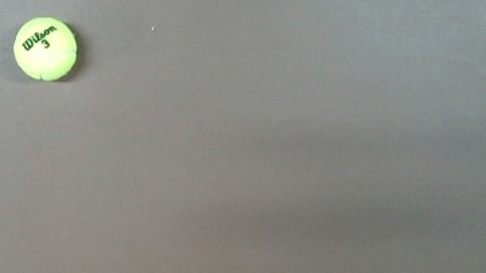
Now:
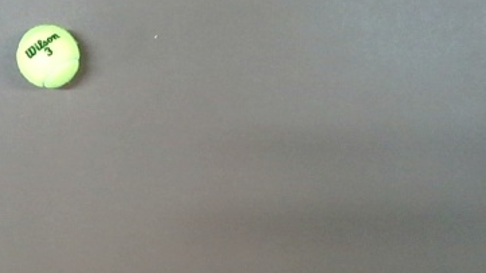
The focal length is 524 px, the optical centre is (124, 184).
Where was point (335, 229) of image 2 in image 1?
[334, 219]
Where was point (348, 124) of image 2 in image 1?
[345, 114]
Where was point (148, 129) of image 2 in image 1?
[146, 121]
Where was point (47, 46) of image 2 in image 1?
[44, 38]
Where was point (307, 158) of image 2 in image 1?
[305, 148]
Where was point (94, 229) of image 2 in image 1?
[93, 221]
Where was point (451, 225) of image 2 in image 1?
[450, 214]
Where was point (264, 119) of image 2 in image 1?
[262, 109]
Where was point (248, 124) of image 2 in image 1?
[246, 115]
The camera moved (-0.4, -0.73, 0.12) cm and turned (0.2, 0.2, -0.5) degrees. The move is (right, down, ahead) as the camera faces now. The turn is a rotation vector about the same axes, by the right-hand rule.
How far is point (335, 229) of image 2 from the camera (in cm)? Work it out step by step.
Same point in image 1: (334, 219)
Lens distortion: small
Corrected for the turn = (334, 219) rotated by (-0.2, -0.2, 0.5) degrees = (332, 223)
Shift in y = 223 - 229 = -6 px, too small to triangulate
Estimated depth: about 64.5 cm
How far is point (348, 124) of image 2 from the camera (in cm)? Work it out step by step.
Same point in image 1: (345, 114)
Lens distortion: small
Corrected for the turn = (345, 114) rotated by (-0.2, -0.2, 0.5) degrees = (343, 118)
Shift in y = 118 - 124 = -6 px, too small to triangulate
Estimated depth: about 61.9 cm
